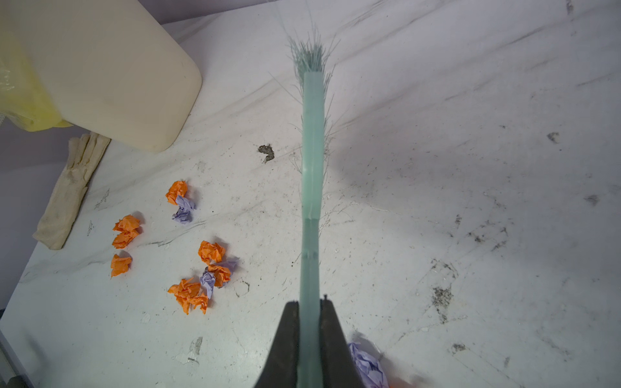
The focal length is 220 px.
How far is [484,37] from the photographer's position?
0.243m

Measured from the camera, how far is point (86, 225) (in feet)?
1.404

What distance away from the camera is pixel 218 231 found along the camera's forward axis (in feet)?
1.004

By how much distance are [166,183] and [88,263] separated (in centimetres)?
20.7

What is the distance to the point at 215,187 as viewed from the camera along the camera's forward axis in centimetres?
33.1

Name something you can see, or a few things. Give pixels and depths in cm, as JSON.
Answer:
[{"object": "green brush", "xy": [312, 168], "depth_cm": 9.4}, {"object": "beige glove", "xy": [70, 188], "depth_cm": 46.7}]

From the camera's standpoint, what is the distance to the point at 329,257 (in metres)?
0.240

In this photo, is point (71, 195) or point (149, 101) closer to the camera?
point (149, 101)

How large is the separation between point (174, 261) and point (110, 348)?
151 mm

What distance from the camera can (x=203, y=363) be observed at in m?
0.260

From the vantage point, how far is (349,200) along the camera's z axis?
249mm

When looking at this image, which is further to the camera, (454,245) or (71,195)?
(71,195)

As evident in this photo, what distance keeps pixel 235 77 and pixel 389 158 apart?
0.297 m

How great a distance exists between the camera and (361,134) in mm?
266

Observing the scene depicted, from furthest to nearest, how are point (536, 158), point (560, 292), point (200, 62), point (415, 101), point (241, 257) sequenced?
point (200, 62) > point (241, 257) > point (415, 101) > point (536, 158) > point (560, 292)

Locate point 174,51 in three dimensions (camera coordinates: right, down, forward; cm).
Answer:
(-21.6, -20.8, 35.5)

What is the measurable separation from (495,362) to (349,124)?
0.810 ft

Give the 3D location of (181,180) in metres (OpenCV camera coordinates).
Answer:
(-0.206, -0.011, 0.361)
